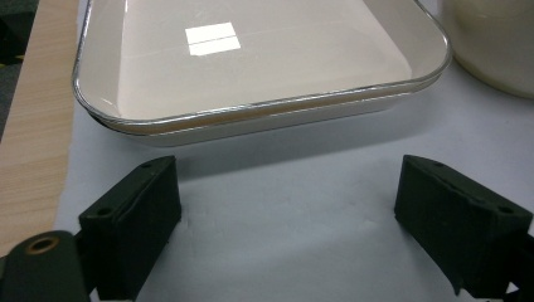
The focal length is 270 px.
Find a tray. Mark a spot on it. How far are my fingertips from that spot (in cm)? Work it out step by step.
Where the fingertips would meet: pixel (290, 169), depth ~ 11.4 cm
Tray: pixel (265, 69), depth ~ 13.7 cm
Ahead = object depth - fingertip depth = 13.7 - 11.4 = 2.3 cm
Right of the fingertips ~ -1.1 cm
Down from the fingertips ~ -4.8 cm
Straight-line distance = sqrt(ahead**2 + right**2 + down**2) = sqrt(2.3**2 + (-1.1)**2 + (-4.8)**2) = 5.4 cm
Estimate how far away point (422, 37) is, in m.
0.132
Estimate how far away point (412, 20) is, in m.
0.137
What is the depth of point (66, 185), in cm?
10.5
